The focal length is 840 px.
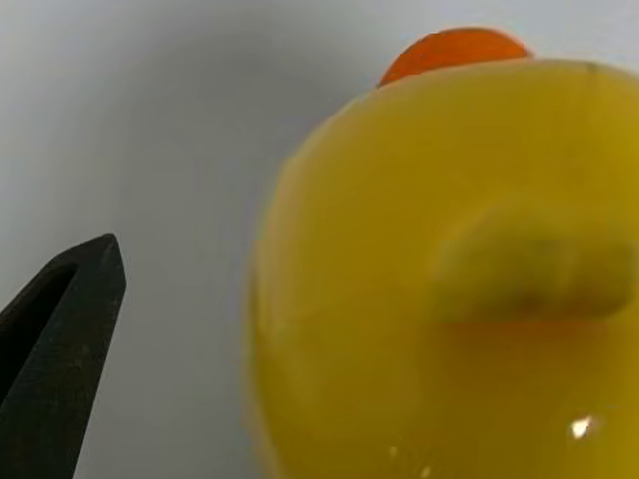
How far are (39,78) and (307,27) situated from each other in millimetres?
65

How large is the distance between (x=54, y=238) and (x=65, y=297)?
0.09 metres

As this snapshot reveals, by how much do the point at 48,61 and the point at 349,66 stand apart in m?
0.07

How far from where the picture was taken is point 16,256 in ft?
0.62

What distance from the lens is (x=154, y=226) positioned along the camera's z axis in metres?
0.19

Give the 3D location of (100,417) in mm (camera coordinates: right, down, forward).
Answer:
(-46, 38, 176)

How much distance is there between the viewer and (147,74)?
0.670 feet

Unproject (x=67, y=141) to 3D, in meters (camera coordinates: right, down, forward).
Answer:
(-0.058, -0.022, 0.199)

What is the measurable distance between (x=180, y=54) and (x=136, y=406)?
8.4cm

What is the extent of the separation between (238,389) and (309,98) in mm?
70

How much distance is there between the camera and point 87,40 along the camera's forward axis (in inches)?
8.21

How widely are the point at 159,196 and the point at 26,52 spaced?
0.172 ft

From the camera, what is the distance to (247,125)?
0.648 feet

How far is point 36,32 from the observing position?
211mm

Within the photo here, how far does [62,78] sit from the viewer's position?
20.6 centimetres

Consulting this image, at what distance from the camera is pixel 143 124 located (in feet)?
0.65

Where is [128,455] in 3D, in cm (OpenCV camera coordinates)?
(-3.9, 4.5, 17.3)

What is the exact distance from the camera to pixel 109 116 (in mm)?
201
